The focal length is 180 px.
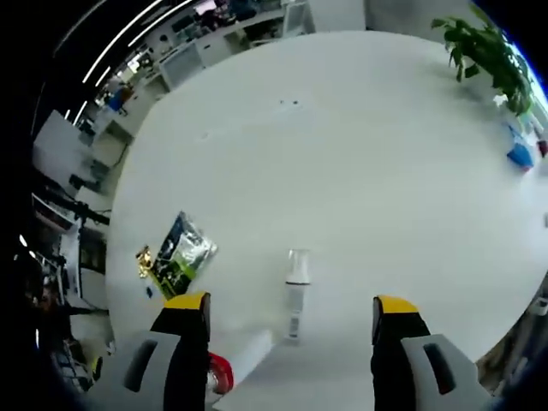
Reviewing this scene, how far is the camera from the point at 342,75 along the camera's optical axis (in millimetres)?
334

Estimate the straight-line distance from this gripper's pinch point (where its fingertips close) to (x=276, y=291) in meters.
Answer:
0.111

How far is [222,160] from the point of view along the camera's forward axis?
32.5cm

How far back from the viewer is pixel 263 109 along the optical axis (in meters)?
0.349

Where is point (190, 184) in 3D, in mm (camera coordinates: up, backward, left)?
(57, -329, 192)

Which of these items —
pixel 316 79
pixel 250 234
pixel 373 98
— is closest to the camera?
pixel 250 234

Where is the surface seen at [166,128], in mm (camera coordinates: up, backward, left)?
(282, -464, 398)

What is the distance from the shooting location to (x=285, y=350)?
19.3cm

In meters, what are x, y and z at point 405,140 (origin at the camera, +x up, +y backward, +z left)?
(0.123, -0.243, -0.207)

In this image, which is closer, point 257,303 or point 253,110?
point 257,303

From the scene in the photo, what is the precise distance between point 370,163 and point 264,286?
236 millimetres

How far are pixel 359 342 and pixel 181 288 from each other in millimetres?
291

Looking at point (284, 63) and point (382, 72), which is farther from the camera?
point (284, 63)

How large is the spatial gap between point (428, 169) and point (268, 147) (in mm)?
278

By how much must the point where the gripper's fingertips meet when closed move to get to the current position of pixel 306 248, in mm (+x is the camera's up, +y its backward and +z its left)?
(8, -105, -16)

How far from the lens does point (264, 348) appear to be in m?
0.200

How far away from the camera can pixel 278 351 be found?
0.194 meters

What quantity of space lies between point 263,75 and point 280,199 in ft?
1.335

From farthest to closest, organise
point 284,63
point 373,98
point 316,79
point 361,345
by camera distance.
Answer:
1. point 284,63
2. point 316,79
3. point 373,98
4. point 361,345

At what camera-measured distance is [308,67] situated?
0.378m

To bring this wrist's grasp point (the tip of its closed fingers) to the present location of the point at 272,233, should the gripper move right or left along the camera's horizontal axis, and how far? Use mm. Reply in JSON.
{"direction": "left", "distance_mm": 28}

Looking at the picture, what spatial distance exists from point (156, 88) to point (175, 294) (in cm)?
241.7

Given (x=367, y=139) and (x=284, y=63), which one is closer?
(x=367, y=139)

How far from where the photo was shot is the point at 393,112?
0.873 feet

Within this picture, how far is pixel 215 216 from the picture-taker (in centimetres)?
28.7

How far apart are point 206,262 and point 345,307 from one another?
215 millimetres

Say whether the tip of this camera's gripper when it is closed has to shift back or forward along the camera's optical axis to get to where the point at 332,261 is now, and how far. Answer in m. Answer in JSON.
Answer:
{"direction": "forward", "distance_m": 0.091}
